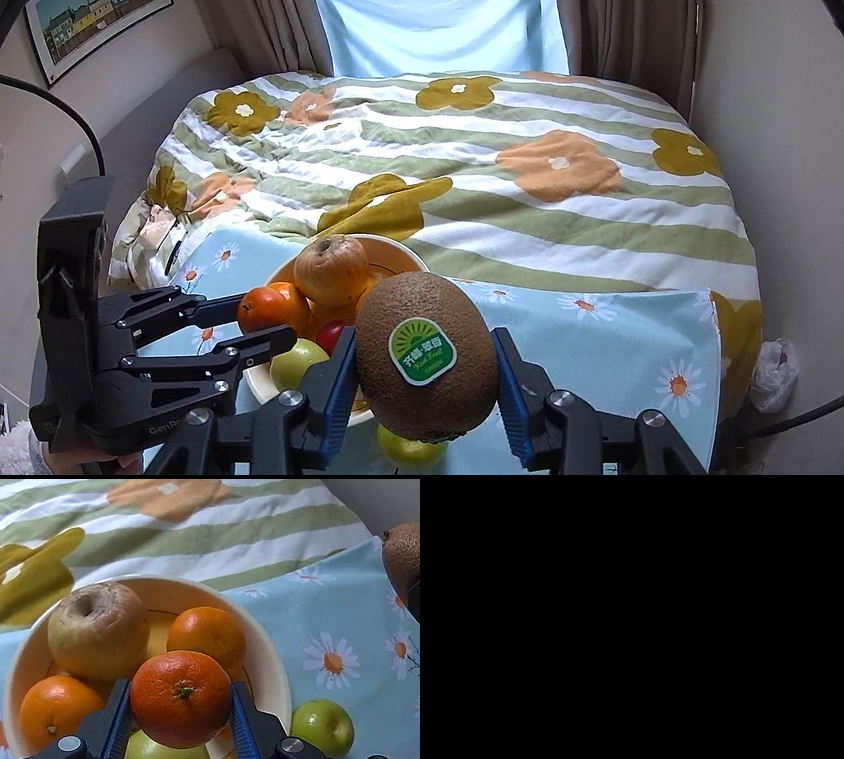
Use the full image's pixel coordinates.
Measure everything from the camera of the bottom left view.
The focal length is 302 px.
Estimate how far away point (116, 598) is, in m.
0.190
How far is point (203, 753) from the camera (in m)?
0.157
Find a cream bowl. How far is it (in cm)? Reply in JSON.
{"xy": [260, 670], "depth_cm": 21.7}
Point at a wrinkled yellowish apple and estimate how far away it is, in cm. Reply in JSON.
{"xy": [98, 632], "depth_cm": 17.4}
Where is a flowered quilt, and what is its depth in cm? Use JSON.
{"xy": [86, 498], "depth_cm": 65.9}
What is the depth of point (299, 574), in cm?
34.5
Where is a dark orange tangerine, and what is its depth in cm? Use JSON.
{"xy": [182, 698], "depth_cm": 9.5}
